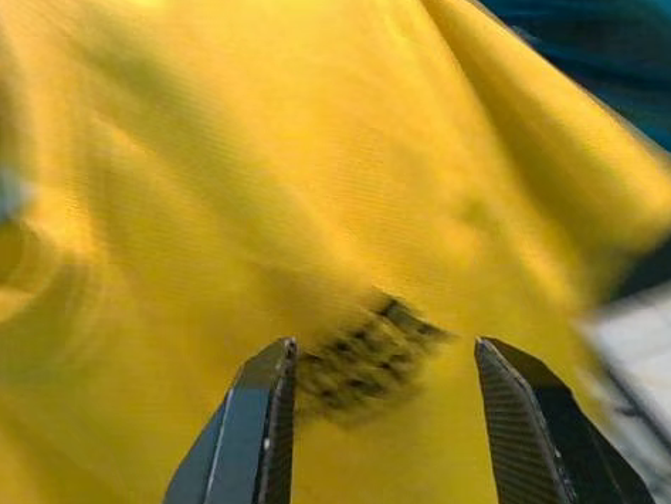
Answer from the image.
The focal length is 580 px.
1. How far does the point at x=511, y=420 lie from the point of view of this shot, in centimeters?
9.0
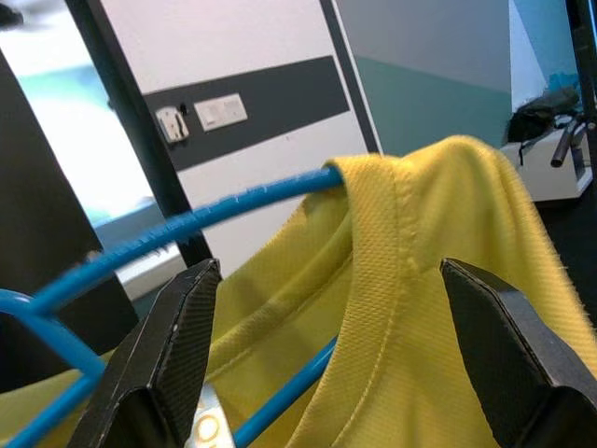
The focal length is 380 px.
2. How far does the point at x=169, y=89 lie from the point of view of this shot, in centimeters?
99.3
